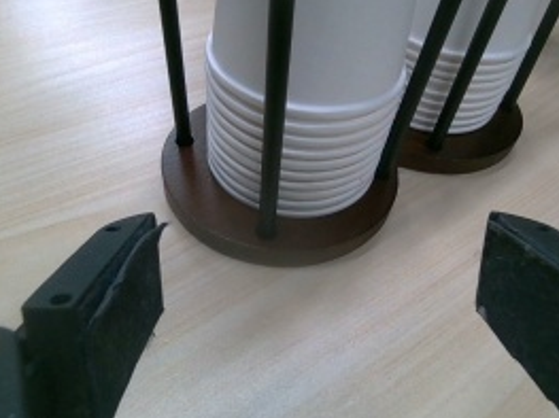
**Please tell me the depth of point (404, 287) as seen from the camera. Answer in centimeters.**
18.5 cm from the camera.

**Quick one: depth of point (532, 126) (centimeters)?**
It's roughly 27.1 cm from the lens.

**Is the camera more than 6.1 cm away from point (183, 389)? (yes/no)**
yes

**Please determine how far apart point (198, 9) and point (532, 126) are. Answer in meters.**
It's about 0.235 m.

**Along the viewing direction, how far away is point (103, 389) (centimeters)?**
Approximately 6.9 cm.

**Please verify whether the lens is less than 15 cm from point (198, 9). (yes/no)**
no

